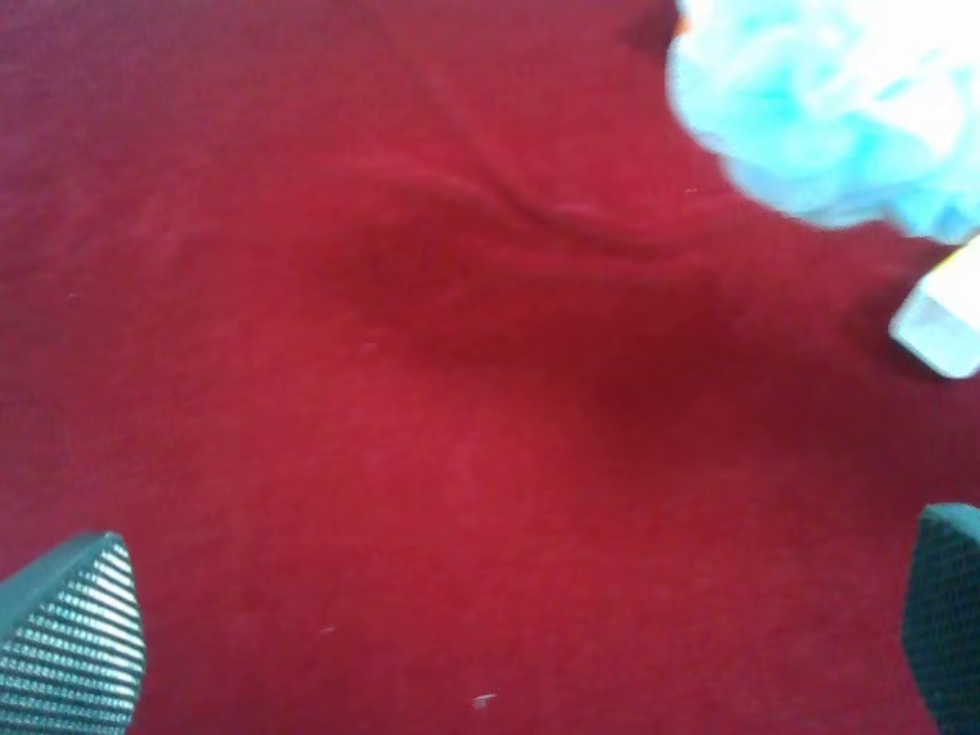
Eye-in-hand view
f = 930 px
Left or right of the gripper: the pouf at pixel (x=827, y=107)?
right
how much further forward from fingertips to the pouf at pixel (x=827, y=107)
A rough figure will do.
roughly 0.20 m
